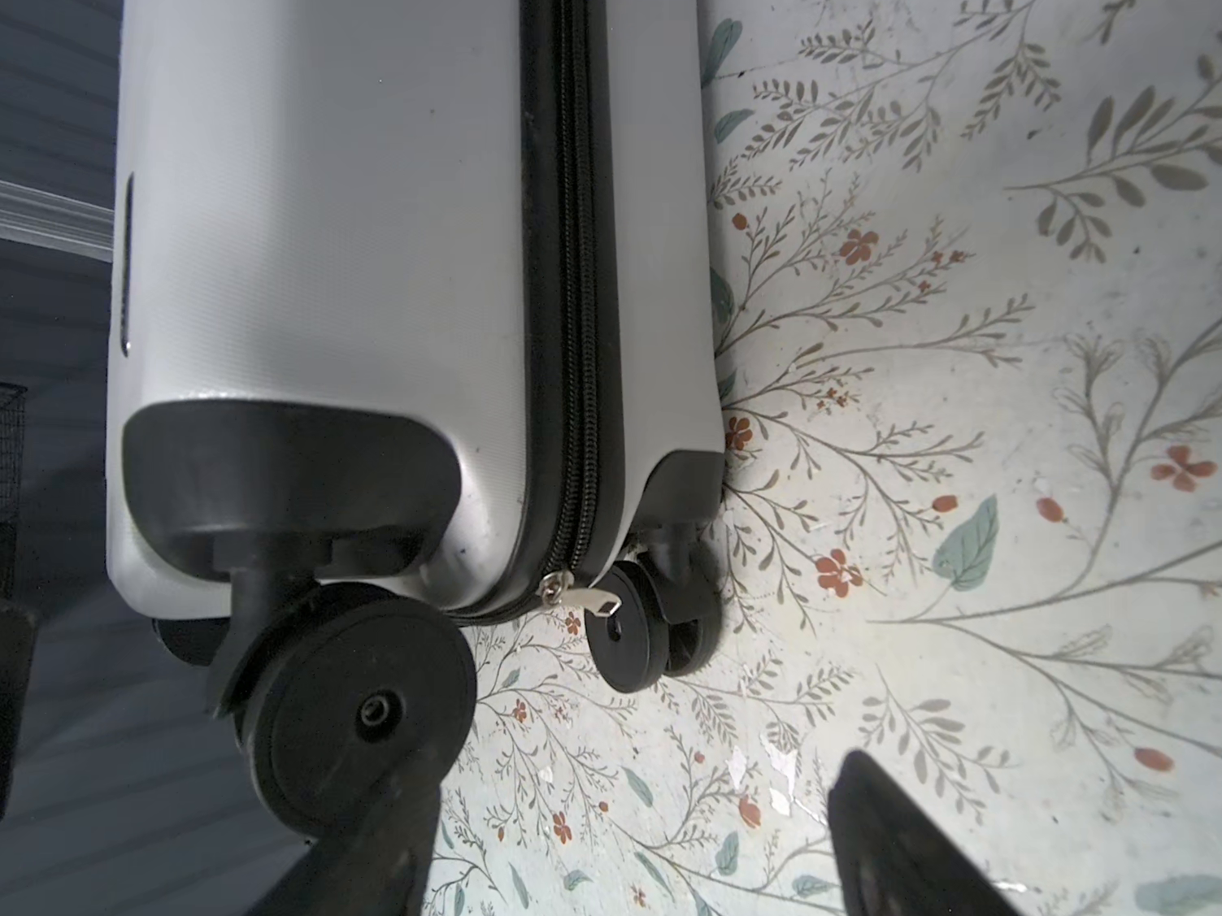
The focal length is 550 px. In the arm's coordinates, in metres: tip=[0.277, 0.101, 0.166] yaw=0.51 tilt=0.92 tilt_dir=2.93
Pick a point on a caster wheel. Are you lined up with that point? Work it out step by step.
Caster wheel: at (363, 696)
Spot straight below the gripper: (919, 640)
Offset right in the picture ≈ -0.081 m
Offset up in the picture ≈ 0.001 m
Picture right, in the arm's axes = (cos(yaw), sin(yaw)) = (cos(0.51), sin(0.51)) = (0.873, 0.488)
Picture up, in the arm's axes = (-sin(yaw), cos(yaw)) = (-0.488, 0.873)
Move = offset right × picture right + offset up × picture up = -0.081 × (0.873, 0.488) + 0.001 × (-0.488, 0.873) = (-0.071, -0.039) m
Target = tip + move = (0.277, 0.101) + (-0.071, -0.039) = (0.206, 0.062) m
Distance to move = √((-0.071)² + (-0.039)²) = 0.081 m
Lined up (within 0.02 m)? 0.081 ≥ 0.02, so no
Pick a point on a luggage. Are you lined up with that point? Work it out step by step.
Luggage: at (411, 412)
Spot straight below the gripper: (919, 640)
Offset right in the picture ≈ -0.073 m
Offset up in the picture ≈ 0.070 m
Picture right, in the arm's axes = (cos(yaw), sin(yaw)) = (cos(0.51), sin(0.51)) = (0.873, 0.488)
Picture up, in the arm's axes = (-sin(yaw), cos(yaw)) = (-0.488, 0.873)
Move = offset right × picture right + offset up × picture up = -0.073 × (0.873, 0.488) + 0.070 × (-0.488, 0.873) = (-0.098, 0.025) m
Target = tip + move = (0.277, 0.101) + (-0.098, 0.025) = (0.179, 0.126) m
Distance to move = √((-0.098)² + 0.025²) = 0.101 m
Lined up (within 0.02 m)? 0.101 ≥ 0.02, so no
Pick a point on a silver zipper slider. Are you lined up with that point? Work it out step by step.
Silver zipper slider: at (558, 588)
Spot straight below the gripper: (919, 640)
Offset right in the picture ≈ -0.077 m
Offset up in the picture ≈ 0.021 m
Picture right, in the arm's axes = (cos(yaw), sin(yaw)) = (cos(0.51), sin(0.51)) = (0.873, 0.488)
Picture up, in the arm's axes = (-sin(yaw), cos(yaw)) = (-0.488, 0.873)
Move = offset right × picture right + offset up × picture up = -0.077 × (0.873, 0.488) + 0.021 × (-0.488, 0.873) = (-0.077, -0.019) m
Target = tip + move = (0.277, 0.101) + (-0.077, -0.019) = (0.200, 0.082) m
Distance to move = √((-0.077)² + (-0.019)²) = 0.079 m
Lined up (within 0.02 m)? 0.079 ≥ 0.02, so no
